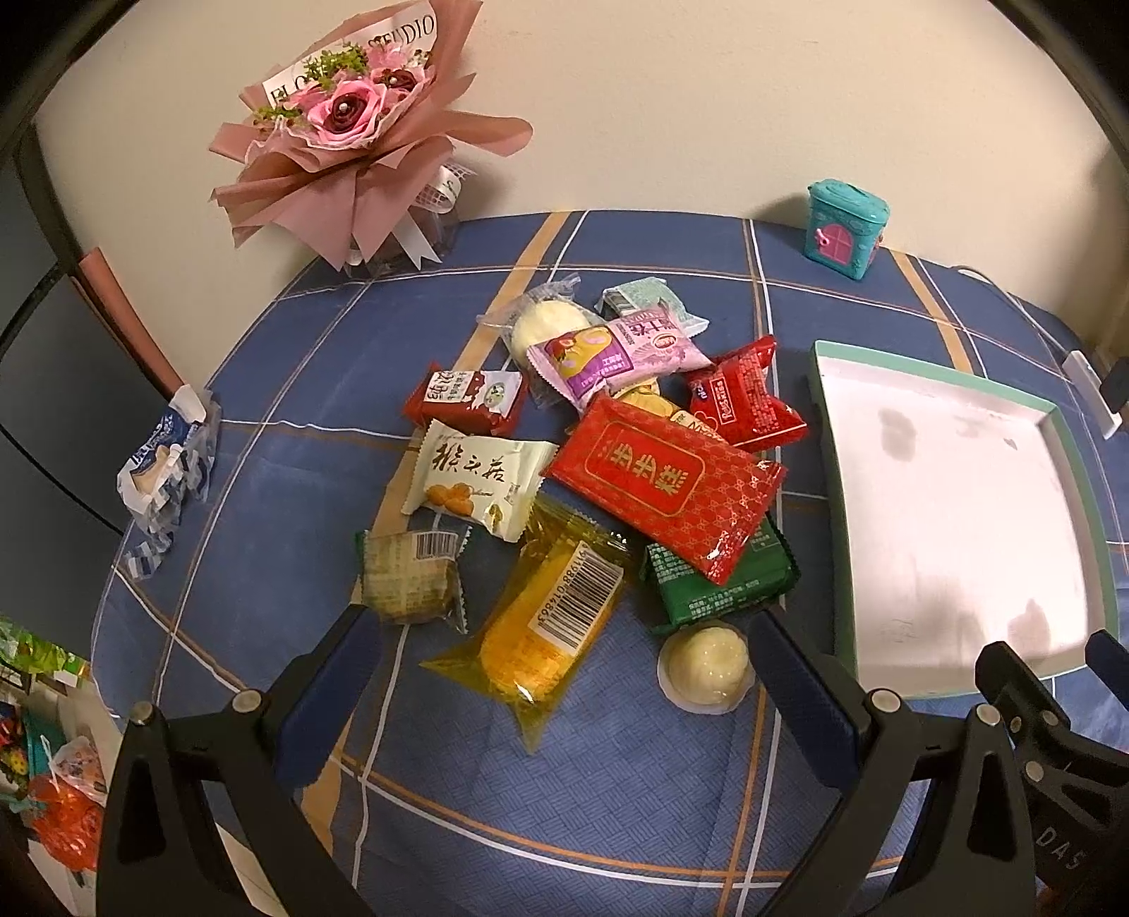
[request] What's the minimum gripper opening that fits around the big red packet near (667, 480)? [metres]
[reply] 0.055 metres
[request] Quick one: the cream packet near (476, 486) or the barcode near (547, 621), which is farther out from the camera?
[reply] The cream packet
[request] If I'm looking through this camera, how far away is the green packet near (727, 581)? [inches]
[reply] 7.2 inches
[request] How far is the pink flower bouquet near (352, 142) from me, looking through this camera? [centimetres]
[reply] 24.7 centimetres
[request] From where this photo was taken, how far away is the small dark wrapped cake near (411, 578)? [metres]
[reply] 0.214 metres
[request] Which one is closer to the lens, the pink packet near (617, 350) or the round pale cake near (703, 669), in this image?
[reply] The round pale cake
